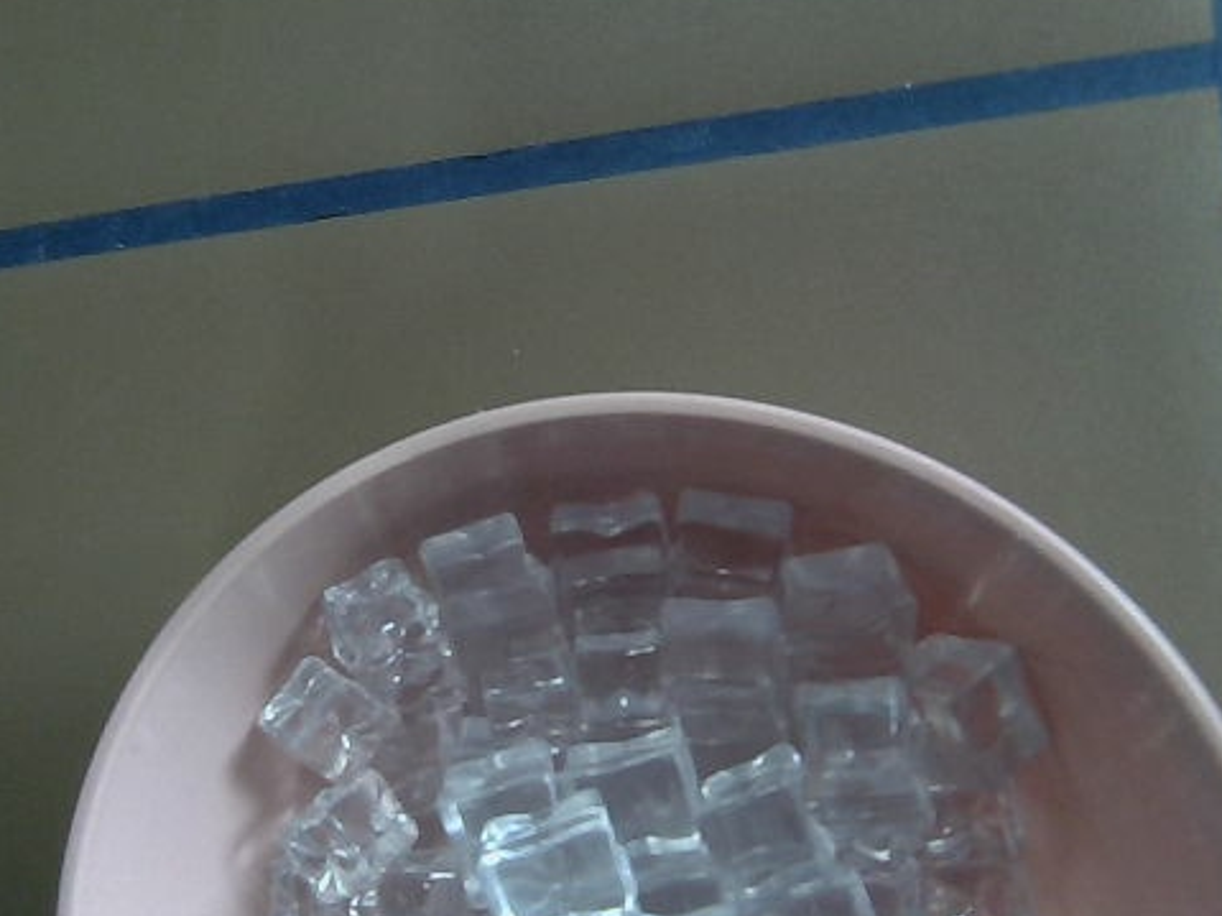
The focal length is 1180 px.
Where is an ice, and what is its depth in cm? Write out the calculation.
Position in the image: (320, 713)
Endpoints: (281, 688), (371, 755)
Size in the image = √((371 − 281)² + (755 − 688)²) = 112 px
Physical size ≈ 2.3 cm
Depth = focal length × physical size / size in the image = 1180 × 2.3 / 112 = 24.2 cm
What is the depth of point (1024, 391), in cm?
26.9
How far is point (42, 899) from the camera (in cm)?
31.5
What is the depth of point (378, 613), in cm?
23.6
